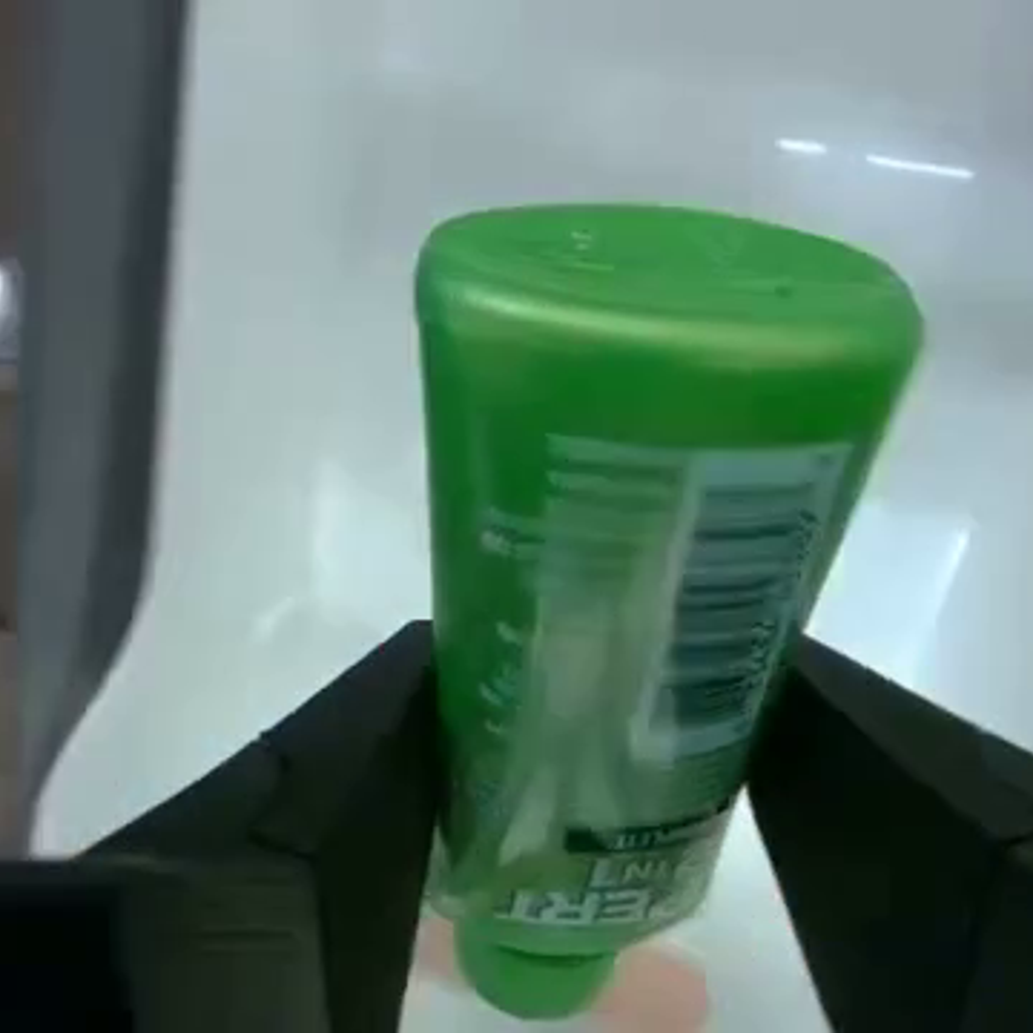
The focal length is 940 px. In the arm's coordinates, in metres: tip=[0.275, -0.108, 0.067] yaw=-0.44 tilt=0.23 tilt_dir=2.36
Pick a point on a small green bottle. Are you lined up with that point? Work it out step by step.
Small green bottle: at (652, 546)
Going straight down, the gripper lands at: (608, 672)
Error right in the image: about 0.007 m
Error up in the image: about 0.028 m
Image right, in the arm's axes = (cos(yaw), sin(yaw)) = (cos(-0.44), sin(-0.44)) = (0.905, -0.426)
Image up, in the arm's axes = (-sin(yaw), cos(yaw)) = (0.426, 0.905)
Move = error right * image right + error up * image up = 0.007 * (0.905, -0.426) + 0.028 * (0.426, 0.905) = (0.018, 0.022) m
Goal = tip + move = (0.275, -0.108) + (0.018, 0.022) = (0.293, -0.086) m
Distance to move = sqrt(0.018^2 + 0.022^2) = 0.028 m
Lined up (within 0.02 m)? 0.028 >= 0.02, so no
